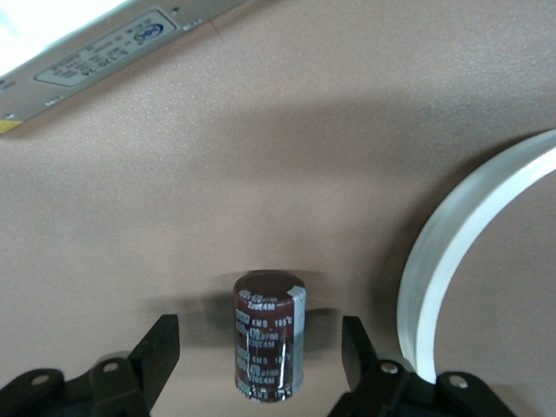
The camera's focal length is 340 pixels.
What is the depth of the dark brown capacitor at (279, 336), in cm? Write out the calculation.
Actual size ≈ 2.8 cm
Endpoints: (235, 336), (304, 336)
Size in pixels = 304 - 235 = 69 px
Depth = focal length · actual size / size in pixels = 340 · 2.8 / 69 = 13.8 cm
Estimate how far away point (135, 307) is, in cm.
15.8
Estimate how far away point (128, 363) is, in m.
0.112
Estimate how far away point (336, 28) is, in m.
0.129
